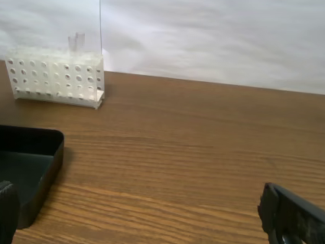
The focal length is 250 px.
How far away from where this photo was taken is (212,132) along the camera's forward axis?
45.5cm

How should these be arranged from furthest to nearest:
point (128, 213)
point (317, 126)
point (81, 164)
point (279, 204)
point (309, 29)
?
point (309, 29)
point (317, 126)
point (81, 164)
point (128, 213)
point (279, 204)

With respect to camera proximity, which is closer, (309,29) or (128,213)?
(128,213)

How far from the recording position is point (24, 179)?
0.314 m

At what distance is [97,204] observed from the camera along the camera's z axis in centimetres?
29.9

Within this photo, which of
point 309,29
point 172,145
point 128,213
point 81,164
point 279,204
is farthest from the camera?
point 309,29

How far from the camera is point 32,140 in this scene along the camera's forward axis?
0.344 meters

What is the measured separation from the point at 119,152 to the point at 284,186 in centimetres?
23.9

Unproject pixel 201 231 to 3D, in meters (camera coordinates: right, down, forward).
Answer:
(0.043, 0.123, 0.286)

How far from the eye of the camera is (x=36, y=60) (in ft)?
1.457

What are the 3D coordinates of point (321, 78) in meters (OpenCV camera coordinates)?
(0.370, -0.102, 0.620)

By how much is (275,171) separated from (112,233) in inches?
10.07

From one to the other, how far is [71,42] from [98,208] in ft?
1.527

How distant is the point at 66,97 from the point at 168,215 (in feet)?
1.019

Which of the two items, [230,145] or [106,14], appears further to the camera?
[106,14]

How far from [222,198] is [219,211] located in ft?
0.069

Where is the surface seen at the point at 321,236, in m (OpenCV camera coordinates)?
(0.043, 0.031, 0.073)

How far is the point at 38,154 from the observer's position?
1.160 ft

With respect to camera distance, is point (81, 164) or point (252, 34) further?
point (252, 34)

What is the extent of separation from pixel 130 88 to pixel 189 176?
11.23 inches

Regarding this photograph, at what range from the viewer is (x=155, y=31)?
58.5 centimetres

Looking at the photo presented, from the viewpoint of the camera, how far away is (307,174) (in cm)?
38.8

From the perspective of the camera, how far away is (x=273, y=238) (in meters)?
0.095
